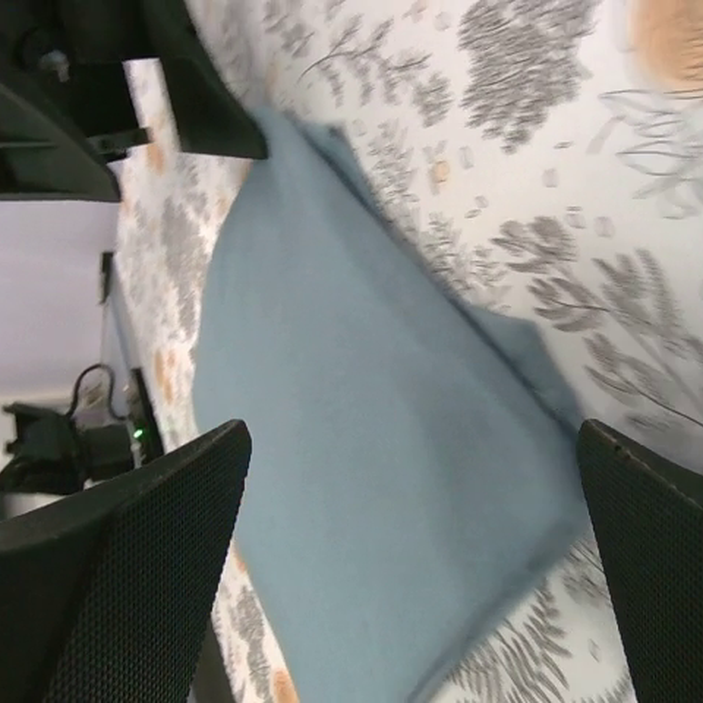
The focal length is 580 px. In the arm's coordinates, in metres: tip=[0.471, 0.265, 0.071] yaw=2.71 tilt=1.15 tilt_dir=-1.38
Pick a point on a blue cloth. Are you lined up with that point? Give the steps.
Blue cloth: at (412, 486)
Spot straight below the gripper: (531, 416)
Offset right in the picture: about -0.047 m
Offset up in the picture: about -0.030 m
Picture right, in the arm's axes = (cos(yaw), sin(yaw)) = (cos(2.71), sin(2.71)) = (-0.908, 0.418)
Picture up, in the arm's axes = (-sin(yaw), cos(yaw)) = (-0.418, -0.908)
Move = offset right * picture right + offset up * picture up = -0.047 * (-0.908, 0.418) + (-0.030) * (-0.418, -0.908) = (0.055, 0.008) m
Target = tip + move = (0.471, 0.265) + (0.055, 0.008) = (0.526, 0.273) m
Distance to move = sqrt(0.055^2 + 0.008^2) = 0.056 m
Lined up (within 0.02 m)? 0.056 >= 0.02, so no
